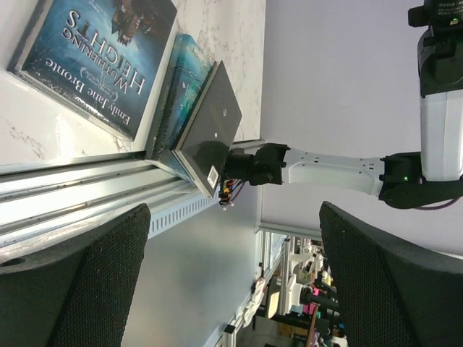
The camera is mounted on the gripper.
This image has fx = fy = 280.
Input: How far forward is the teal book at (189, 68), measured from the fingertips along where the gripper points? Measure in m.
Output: 0.347
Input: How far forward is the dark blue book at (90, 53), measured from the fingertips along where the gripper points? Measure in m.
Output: 0.208
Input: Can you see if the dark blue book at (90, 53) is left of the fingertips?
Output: yes
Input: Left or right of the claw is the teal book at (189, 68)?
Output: left
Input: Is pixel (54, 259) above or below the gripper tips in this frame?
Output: below
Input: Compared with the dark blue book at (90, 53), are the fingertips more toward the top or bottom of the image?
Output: bottom
